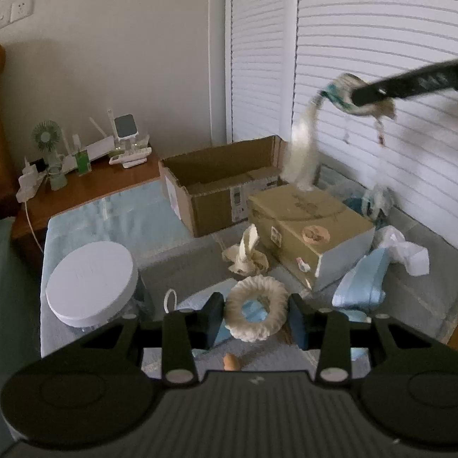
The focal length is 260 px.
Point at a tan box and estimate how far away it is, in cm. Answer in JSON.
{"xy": [313, 234], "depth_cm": 26.5}
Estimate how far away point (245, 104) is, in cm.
85.7
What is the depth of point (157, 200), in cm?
43.0
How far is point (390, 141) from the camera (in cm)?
40.6
